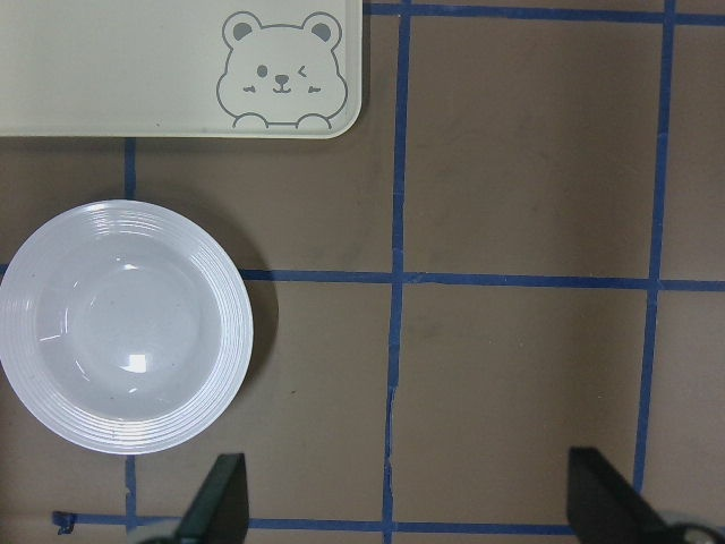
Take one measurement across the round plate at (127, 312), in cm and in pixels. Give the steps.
Real span ~ 22.5 cm
Edges: (126, 201), (126, 453)
Span in the image = 453 - 201 = 252 px
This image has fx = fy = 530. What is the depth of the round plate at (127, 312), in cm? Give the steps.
Depth = focal length * real span / span in the image = 530 * 22.5 / 252 = 47.3 cm
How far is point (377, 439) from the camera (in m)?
0.50
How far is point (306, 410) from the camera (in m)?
0.50
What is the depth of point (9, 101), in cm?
47.1
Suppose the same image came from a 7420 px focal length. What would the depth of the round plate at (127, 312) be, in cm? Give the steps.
Depth = focal length * real span / span in the image = 7420 * 22.5 / 252 = 662.5 cm
